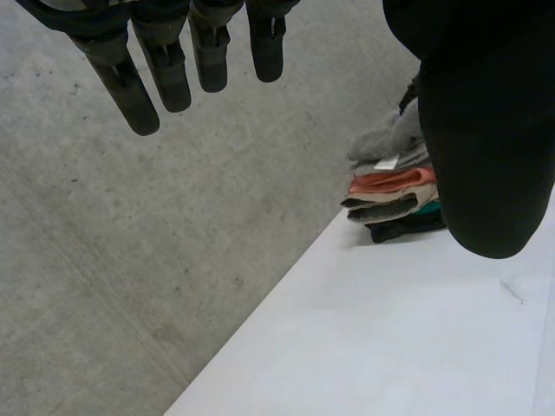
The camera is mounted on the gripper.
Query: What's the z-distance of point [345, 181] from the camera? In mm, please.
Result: approximately 1040mm
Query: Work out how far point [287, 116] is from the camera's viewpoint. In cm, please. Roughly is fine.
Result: approximately 95cm
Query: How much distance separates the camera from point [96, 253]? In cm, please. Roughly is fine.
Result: approximately 60cm
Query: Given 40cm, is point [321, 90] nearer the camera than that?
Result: no
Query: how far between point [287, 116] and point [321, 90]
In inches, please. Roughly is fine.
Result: approximately 7in
